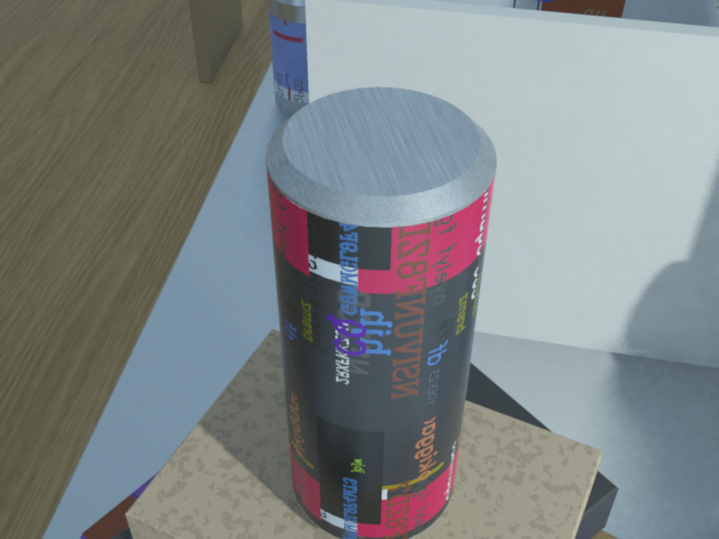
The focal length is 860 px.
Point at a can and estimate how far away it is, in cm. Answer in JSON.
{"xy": [377, 301], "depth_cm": 19.2}
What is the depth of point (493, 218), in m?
0.503
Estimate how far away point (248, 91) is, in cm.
243.4
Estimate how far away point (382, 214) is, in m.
0.178
